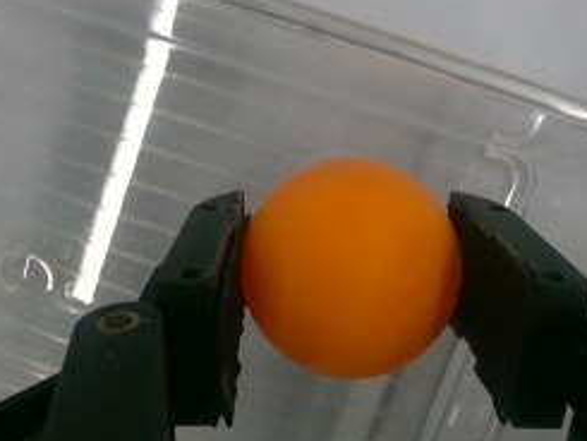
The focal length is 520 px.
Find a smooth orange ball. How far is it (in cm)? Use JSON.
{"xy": [353, 250], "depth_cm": 8.0}
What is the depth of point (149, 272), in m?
0.148
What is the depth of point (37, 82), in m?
0.142
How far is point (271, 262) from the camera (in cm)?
8.4
